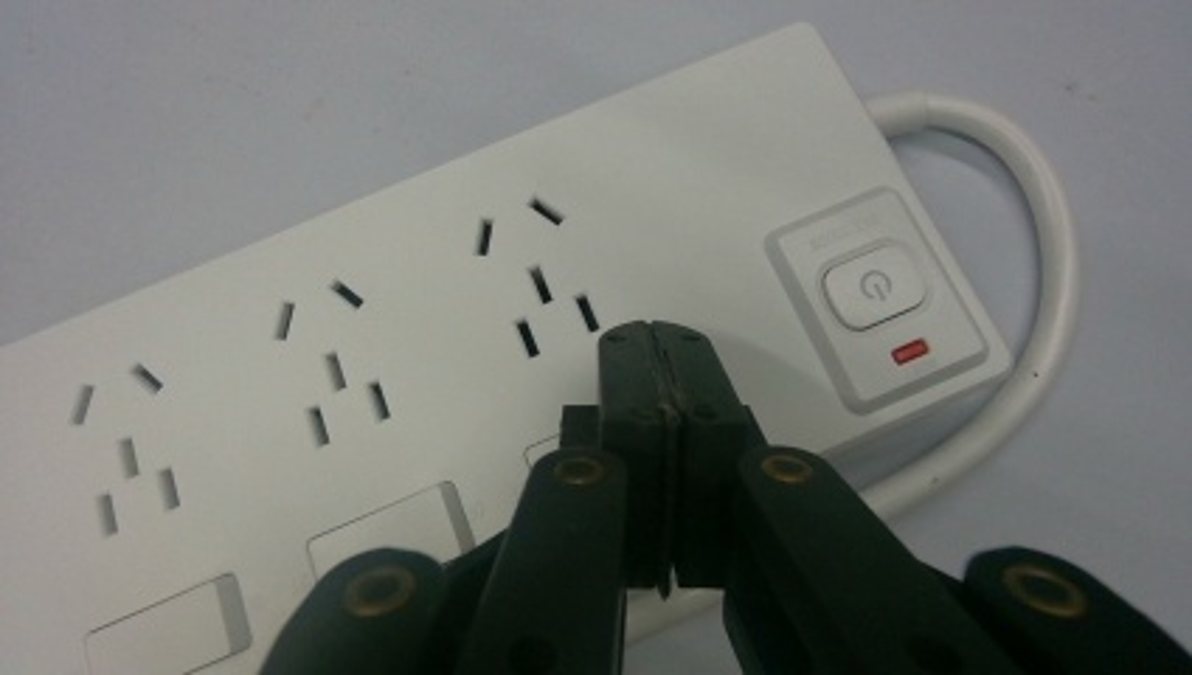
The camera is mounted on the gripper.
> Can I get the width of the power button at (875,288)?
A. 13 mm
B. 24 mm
A
